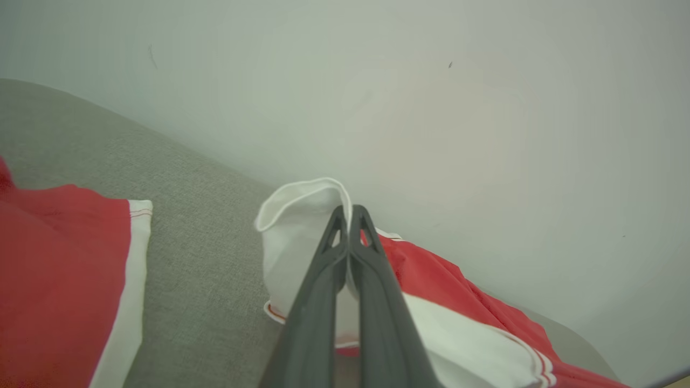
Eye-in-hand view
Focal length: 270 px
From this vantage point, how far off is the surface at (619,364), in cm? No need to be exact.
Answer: The surface at (619,364) sits about 79 cm away.
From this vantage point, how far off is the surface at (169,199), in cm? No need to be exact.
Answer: The surface at (169,199) sits about 23 cm away.
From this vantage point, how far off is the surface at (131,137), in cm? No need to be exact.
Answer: The surface at (131,137) sits about 28 cm away.
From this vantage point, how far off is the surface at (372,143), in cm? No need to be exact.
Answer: The surface at (372,143) sits about 44 cm away.
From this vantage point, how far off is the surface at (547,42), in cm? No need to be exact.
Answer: The surface at (547,42) sits about 36 cm away.
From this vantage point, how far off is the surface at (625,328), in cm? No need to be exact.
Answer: The surface at (625,328) sits about 69 cm away.
